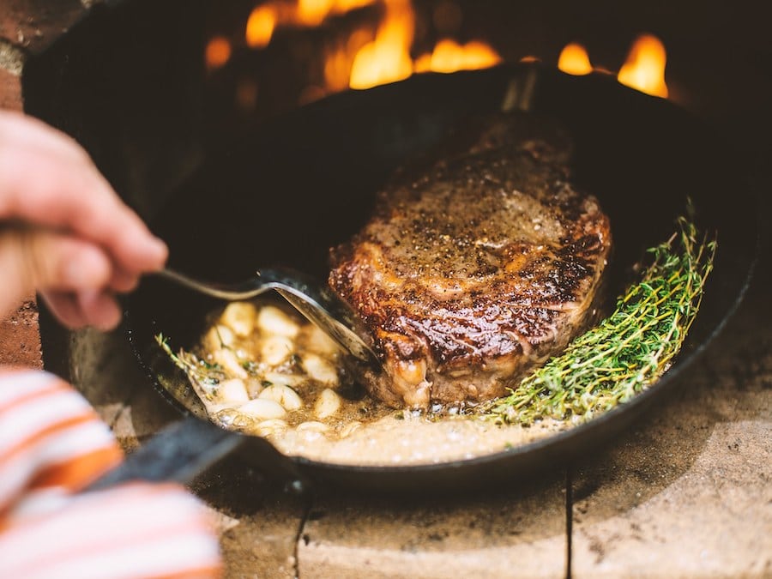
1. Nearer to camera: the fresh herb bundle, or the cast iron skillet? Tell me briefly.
Going with the fresh herb bundle.
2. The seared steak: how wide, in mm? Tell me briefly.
Just about 134 mm.
